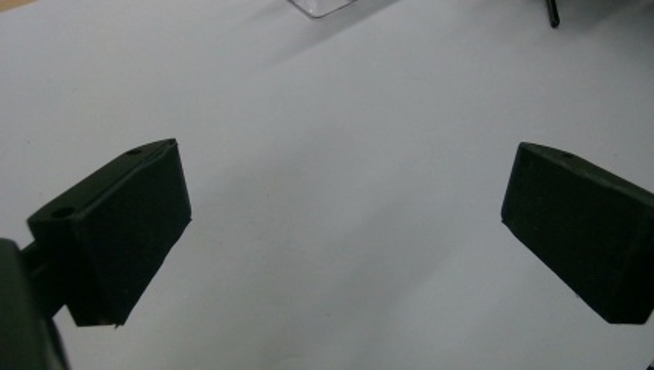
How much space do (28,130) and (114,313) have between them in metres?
0.247

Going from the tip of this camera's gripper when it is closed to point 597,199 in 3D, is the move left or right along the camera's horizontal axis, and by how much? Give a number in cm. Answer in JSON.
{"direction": "right", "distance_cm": 4.6}

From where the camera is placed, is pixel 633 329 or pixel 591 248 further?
pixel 633 329

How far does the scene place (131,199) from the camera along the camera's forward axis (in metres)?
0.070

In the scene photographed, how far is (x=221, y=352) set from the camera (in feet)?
0.506

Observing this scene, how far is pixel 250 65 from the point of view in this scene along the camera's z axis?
0.860 ft

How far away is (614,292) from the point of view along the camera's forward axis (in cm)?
6.1

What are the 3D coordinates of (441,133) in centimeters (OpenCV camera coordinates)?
(7.5, -3.4, 21.9)

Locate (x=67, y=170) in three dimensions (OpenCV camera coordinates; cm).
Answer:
(-16.7, -1.0, 21.4)

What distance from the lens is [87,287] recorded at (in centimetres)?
6.1

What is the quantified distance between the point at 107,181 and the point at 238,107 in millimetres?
179

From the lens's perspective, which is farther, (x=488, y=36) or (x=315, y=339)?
(x=488, y=36)

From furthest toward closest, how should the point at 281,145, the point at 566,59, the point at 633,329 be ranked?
the point at 566,59 > the point at 281,145 > the point at 633,329

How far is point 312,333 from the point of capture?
15.7 centimetres

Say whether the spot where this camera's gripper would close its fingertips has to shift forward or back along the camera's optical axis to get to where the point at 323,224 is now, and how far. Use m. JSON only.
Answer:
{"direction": "forward", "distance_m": 0.080}

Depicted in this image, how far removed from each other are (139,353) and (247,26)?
0.838ft

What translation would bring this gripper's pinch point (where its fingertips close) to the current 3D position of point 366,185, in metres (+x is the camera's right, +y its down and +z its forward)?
(0.019, 0.005, 0.092)

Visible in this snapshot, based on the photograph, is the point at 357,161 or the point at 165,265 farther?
the point at 357,161

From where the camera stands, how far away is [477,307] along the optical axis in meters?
0.161

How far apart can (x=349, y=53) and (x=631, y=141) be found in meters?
0.199

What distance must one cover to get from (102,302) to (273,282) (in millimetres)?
112

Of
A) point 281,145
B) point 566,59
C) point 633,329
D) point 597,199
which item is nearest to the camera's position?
point 597,199

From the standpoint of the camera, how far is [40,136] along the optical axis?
230 millimetres

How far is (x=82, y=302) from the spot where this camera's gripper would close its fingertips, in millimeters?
73

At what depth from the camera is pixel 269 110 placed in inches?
9.26

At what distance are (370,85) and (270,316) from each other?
6.73 inches

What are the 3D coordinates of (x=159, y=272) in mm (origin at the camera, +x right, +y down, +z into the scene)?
(-88, 46, 176)
